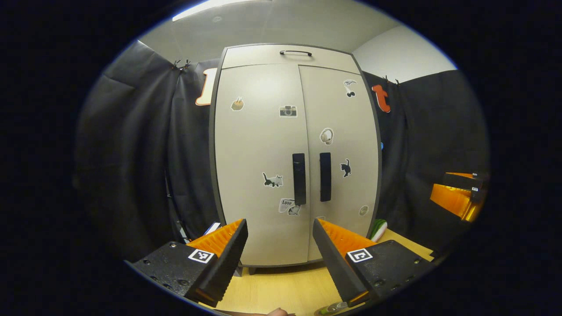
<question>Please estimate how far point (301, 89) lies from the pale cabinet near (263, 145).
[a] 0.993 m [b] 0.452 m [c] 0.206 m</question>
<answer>[c] 0.206 m</answer>
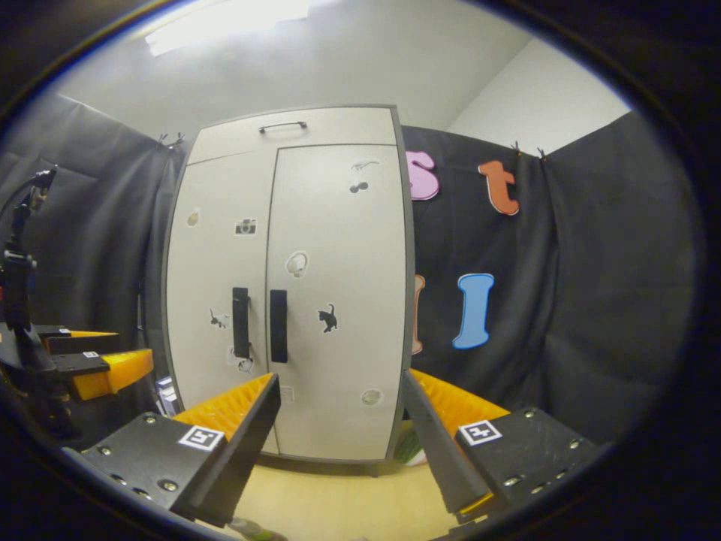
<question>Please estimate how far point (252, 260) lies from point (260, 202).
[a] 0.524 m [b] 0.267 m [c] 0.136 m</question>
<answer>[c] 0.136 m</answer>
